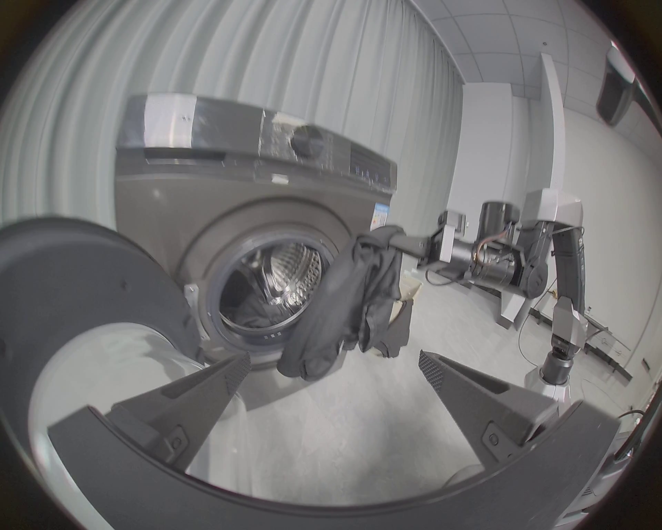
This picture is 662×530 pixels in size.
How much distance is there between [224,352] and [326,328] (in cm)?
28.0

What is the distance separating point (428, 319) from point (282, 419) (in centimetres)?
121.2

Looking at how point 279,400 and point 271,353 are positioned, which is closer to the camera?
point 271,353

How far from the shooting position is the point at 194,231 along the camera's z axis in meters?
0.237

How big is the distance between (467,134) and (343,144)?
251.4cm

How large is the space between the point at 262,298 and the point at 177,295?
442mm

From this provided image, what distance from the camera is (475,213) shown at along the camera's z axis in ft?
5.881

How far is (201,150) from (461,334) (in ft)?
5.406

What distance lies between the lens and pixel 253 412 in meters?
0.492

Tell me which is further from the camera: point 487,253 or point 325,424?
point 325,424

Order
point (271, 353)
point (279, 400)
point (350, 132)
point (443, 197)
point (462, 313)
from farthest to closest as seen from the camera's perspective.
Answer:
point (443, 197)
point (462, 313)
point (350, 132)
point (279, 400)
point (271, 353)

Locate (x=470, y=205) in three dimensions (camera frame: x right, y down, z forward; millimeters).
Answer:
(1734, -732, 1824)

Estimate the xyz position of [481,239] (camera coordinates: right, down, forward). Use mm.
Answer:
(214, -36, 206)

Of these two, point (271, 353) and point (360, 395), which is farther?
point (360, 395)

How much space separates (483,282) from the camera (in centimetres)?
22.2

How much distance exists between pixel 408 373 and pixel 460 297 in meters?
1.494

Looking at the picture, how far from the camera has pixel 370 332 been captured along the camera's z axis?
0.865ft

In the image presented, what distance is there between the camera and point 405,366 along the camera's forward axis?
0.812 m

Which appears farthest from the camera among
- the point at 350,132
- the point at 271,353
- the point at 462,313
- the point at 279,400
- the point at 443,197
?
the point at 443,197

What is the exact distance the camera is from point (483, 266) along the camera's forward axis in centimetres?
20.5

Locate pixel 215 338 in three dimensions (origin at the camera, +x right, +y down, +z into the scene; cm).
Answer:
(-24.9, 16.0, 33.0)

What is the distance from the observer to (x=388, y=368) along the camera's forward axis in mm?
793

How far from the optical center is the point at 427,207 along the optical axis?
1782 mm
